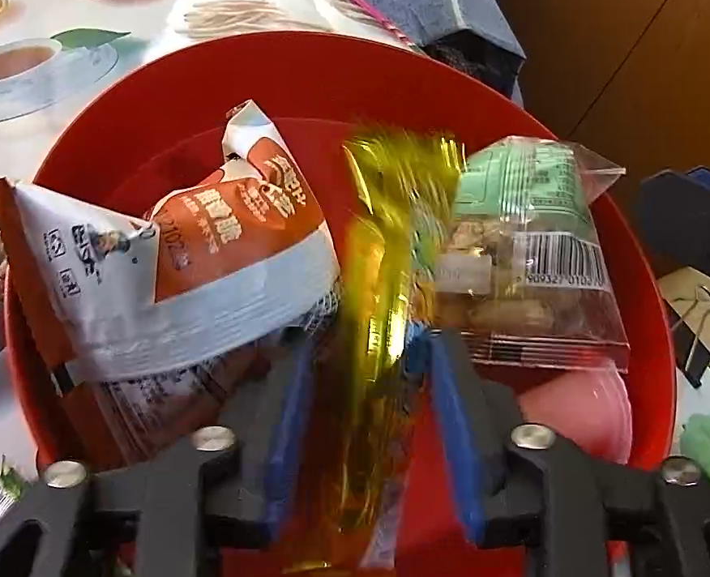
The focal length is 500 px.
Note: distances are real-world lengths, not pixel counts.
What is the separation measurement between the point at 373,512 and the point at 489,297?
0.233 feet

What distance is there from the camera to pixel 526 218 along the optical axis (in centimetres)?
14.5

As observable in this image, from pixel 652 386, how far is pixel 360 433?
105 millimetres

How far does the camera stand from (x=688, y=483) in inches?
2.54

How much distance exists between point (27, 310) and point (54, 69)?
0.166 metres

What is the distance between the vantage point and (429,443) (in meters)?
0.161

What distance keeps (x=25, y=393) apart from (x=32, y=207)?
0.135 feet

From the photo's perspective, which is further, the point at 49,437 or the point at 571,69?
the point at 571,69

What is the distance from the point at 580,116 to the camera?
799 mm

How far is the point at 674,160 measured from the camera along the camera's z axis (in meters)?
0.700

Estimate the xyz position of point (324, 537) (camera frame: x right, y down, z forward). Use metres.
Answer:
(-0.008, 0.067, 0.121)

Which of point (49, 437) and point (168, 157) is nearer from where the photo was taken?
point (49, 437)

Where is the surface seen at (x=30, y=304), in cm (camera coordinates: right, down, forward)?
(-7.1, 0.6, 9.3)

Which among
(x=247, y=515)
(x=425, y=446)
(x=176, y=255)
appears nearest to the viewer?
(x=247, y=515)

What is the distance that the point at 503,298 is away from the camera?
146 millimetres

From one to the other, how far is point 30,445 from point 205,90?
135 mm

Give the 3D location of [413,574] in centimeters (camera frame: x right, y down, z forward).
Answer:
(1.7, 9.1, 13.7)

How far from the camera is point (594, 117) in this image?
780 millimetres

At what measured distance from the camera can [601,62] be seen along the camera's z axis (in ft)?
2.352

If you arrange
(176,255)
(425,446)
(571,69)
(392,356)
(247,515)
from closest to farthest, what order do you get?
(247,515) < (176,255) < (392,356) < (425,446) < (571,69)

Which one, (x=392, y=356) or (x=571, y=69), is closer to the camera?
(x=392, y=356)

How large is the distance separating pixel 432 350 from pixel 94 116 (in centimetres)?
11.4

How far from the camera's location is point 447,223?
0.152m
